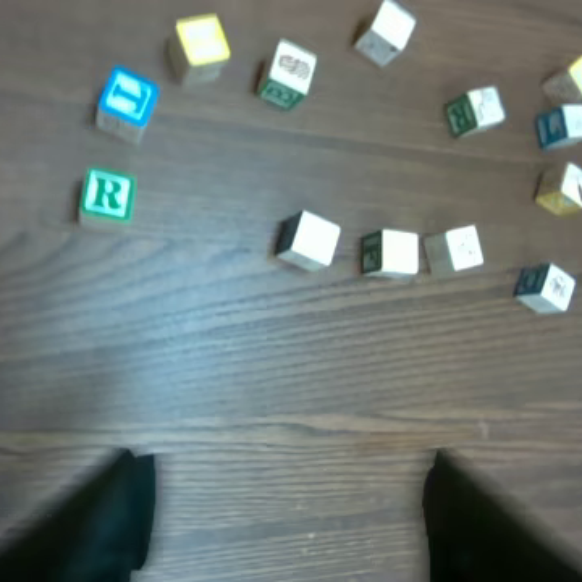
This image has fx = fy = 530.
In the photo, the blue-lettered cube at pixel (x=128, y=97) is found to the left of the gripper.
Depth-wise, along the approach, the wooden cube at pixel (x=307, y=241) lies in front of the fingers by 0.268 meters.
Depth-wise, along the approach, the green-edged cube at pixel (x=110, y=186) lies in front of the fingers by 0.242 meters.
